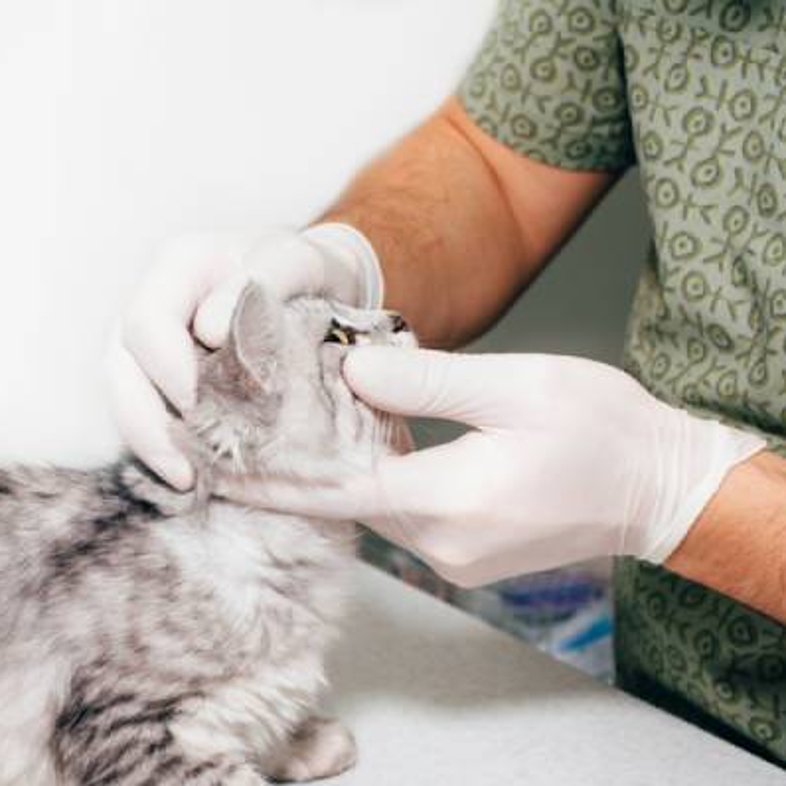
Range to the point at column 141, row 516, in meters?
0.686 m
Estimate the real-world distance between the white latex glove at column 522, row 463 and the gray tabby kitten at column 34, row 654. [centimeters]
20.6 cm
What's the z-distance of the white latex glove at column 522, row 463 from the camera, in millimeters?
674 mm
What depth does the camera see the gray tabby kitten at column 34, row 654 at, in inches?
26.3 in
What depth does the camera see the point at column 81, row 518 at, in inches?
27.3 in
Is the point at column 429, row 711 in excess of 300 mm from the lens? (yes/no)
yes
